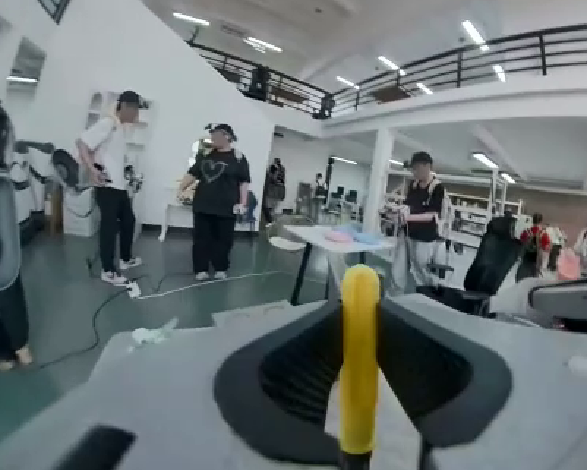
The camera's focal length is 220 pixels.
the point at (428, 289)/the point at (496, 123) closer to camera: the point at (428, 289)
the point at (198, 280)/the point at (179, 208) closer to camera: the point at (198, 280)
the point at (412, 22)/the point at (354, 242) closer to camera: the point at (354, 242)
